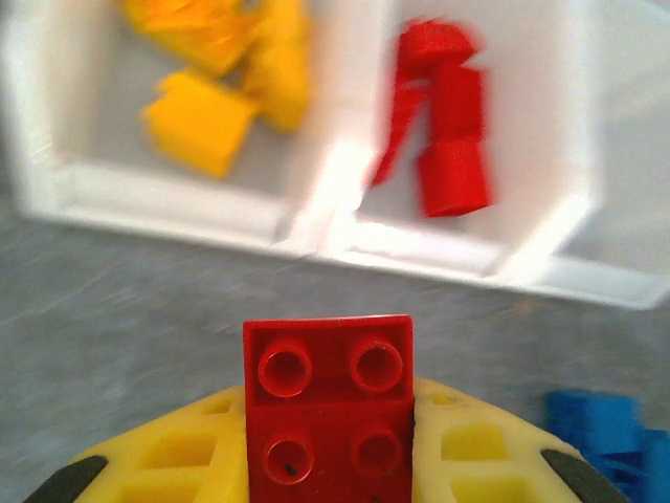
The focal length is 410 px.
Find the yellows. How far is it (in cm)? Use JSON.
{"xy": [199, 131], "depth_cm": 18.9}
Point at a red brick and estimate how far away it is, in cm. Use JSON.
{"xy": [328, 403], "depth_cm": 7.4}
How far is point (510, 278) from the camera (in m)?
0.234
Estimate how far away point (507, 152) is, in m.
0.240
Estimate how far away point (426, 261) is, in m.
0.218
